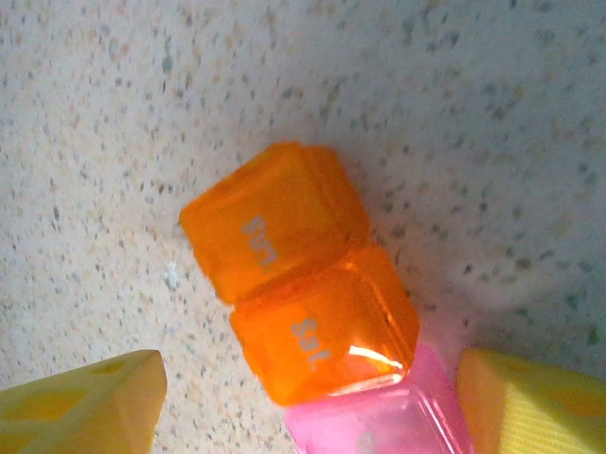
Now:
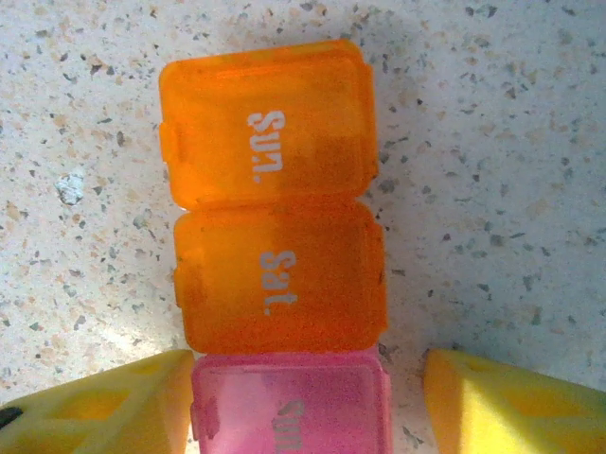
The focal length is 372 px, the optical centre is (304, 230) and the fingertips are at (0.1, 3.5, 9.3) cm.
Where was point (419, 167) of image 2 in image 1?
[423, 209]
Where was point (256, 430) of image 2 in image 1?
out of view
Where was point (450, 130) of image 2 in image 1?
[444, 167]
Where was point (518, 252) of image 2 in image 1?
[551, 271]
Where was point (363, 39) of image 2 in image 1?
[340, 107]
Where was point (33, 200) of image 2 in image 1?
[153, 289]
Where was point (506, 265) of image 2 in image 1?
[540, 287]
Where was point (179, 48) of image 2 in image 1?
[206, 159]
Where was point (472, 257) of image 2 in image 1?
[501, 285]
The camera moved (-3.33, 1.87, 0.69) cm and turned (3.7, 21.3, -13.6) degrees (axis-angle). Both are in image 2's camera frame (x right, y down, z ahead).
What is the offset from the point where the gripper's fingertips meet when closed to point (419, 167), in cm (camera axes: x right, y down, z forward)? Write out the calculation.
In image 1: (423, 209)
Lens distortion: small
Without the rotation = (423, 209) rotated by (-3.7, -21.3, 13.6) degrees = (281, 245)
Parallax in x = 281 - 419 = -138 px
Pixels from centre = 281 - 304 = -23 px
Depth = (focal length * move right - pixels from centre * move ahead) / parallax = (372 * (-3.33) - (-23) * 0.69) / (-138) = (-1238.76 - (-15.87)) / (-138) = -1222.89 / (-138) = 8.9 cm
Right of the camera = (x - centre x) * depth / focal length = (419 - 304) * 8.9 / 372 = 2.8 cm
Down from the camera = (y - centre y) * depth / focal length = (167 - 230) * 8.9 / 372 = -1.5 cm
Offset = (right, down, depth) - fingertips = (2.8, -1.5, 8.9) - (0.1, 3.5, 9.3) = (2.7, -5.0, -0.4) cm
Between the fingers? no
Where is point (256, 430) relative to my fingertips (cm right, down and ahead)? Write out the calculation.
In image 1: out of view, so can't triangulate
Estimated depth: about 7.4 cm
Right of the camera = (x - centre x) * depth / focal length = (256 - 304) * 7.4 / 372 = -1.0 cm
Down from the camera = (y - centre y) * depth / focal length = (430 - 230) * 7.4 / 372 = 4.0 cm
Offset = (right, down, depth) - fingertips = (-1.0, 4.0, 7.4) - (0.1, 3.5, 9.3) = (-1.1, 0.5, -1.9) cm
Between the fingers? yes
